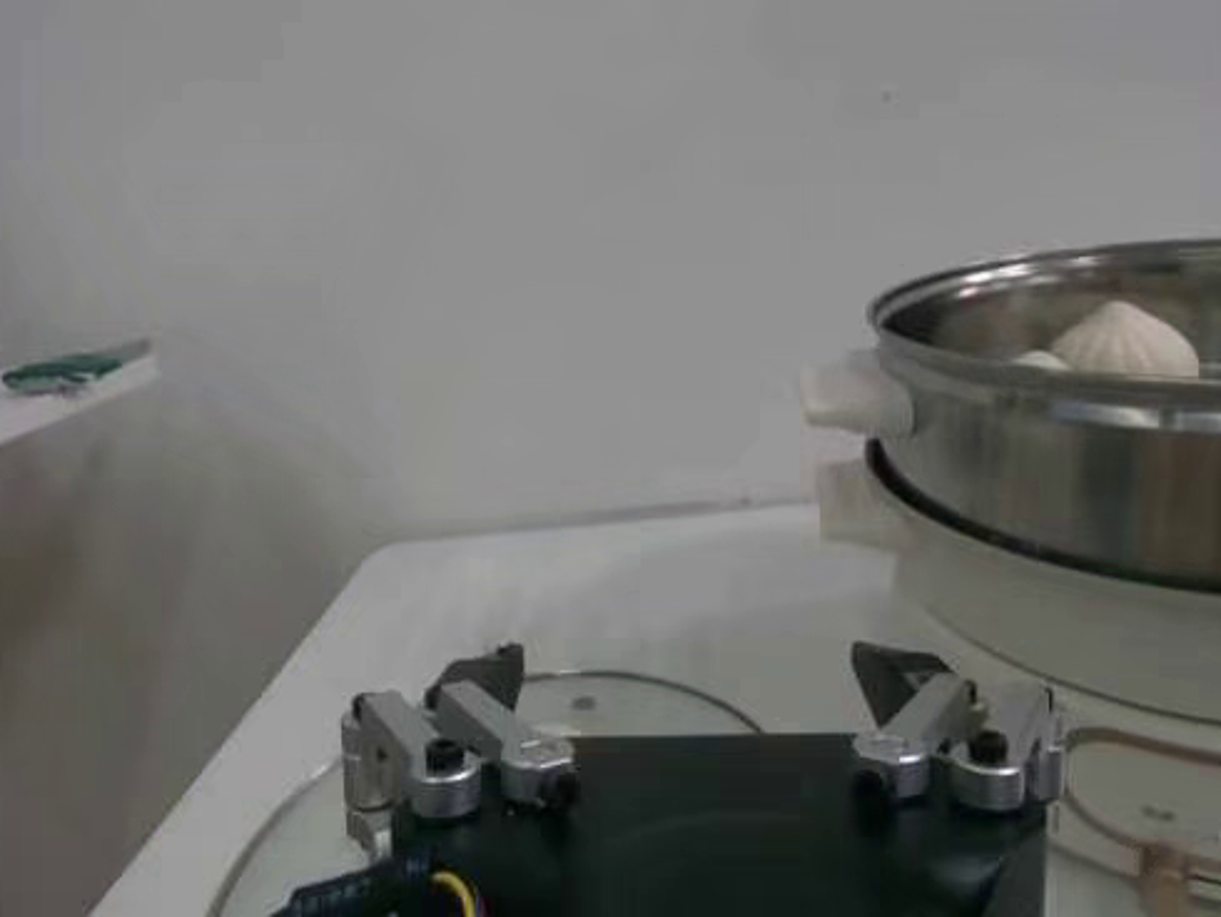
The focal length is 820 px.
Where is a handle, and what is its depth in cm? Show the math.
Location: (853, 397)
Opposite edges: (801, 393), (908, 393)
Size in the image = 908 - 801 = 107 px
Real size: about 4.7 cm
Depth = focal length * real size / size in the image = 820 * 4.7 / 107 = 36.0 cm
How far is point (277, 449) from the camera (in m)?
0.735
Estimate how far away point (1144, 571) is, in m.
0.273
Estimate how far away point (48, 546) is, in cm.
78.1
